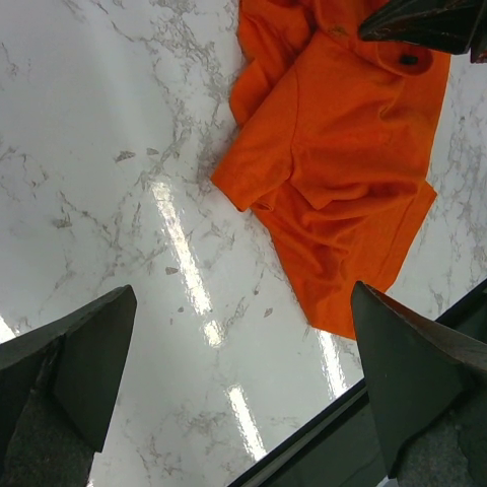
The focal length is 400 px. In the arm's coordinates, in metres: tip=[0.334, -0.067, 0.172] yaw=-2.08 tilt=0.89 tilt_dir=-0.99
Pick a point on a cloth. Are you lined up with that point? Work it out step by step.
Cloth: pixel (337, 112)
Where the gripper would land if lowered vertically: (132, 248)
Gap right in the image ≈ 0.170 m
Gap up in the image ≈ 0.108 m
Image right, in the arm's axes = (cos(yaw), sin(yaw)) = (cos(-2.08), sin(-2.08)) = (-0.487, -0.873)
Image up, in the arm's axes = (-sin(yaw), cos(yaw)) = (0.873, -0.487)
Move = gap right * image right + gap up * image up = 0.170 * (-0.487, -0.873) + 0.108 * (0.873, -0.487) = (0.011, -0.201) m
New position = tip + move = (0.334, -0.067) + (0.011, -0.201) = (0.345, -0.268) m
Distance to move = sqrt(0.011^2 + (-0.201)^2) = 0.201 m
Lined up (within 0.02 m)? 0.201 >= 0.02, so no
